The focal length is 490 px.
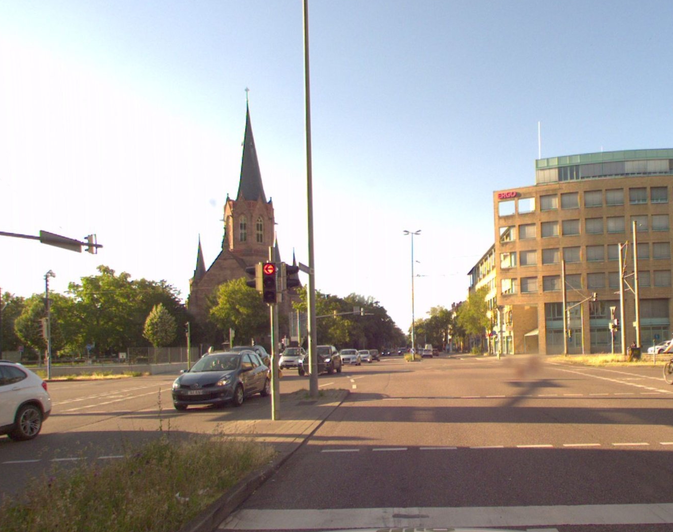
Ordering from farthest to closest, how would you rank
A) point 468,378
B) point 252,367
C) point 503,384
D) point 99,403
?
point 468,378
point 99,403
point 503,384
point 252,367

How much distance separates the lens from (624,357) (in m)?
27.3

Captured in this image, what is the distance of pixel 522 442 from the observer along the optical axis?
669 cm

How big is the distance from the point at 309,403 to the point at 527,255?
5732 centimetres

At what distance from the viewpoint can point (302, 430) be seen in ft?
28.1

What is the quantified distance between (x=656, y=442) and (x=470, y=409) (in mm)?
4336

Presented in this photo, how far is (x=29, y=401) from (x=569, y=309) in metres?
56.7

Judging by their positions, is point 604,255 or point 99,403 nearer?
point 99,403

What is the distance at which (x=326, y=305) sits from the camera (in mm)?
79363

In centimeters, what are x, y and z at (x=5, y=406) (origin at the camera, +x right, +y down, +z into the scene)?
(-576, 251, 942)

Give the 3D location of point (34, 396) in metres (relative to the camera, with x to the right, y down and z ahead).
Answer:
(-5.69, 2.54, 10.16)

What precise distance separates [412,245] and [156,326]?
3024cm

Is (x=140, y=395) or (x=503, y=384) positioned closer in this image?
(x=503, y=384)

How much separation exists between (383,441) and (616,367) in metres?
19.8

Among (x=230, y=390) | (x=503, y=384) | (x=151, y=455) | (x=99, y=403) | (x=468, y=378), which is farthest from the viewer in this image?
(x=468, y=378)

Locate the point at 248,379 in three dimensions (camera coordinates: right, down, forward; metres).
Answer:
(-2.37, 3.17, 14.04)

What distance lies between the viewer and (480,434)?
293 inches

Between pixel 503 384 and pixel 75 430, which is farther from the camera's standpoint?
pixel 503 384

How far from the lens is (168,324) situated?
196ft

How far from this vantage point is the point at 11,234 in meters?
20.0

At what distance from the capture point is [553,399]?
11.5 metres

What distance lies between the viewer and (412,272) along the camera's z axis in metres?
55.7

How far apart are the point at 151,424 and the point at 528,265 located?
197 feet
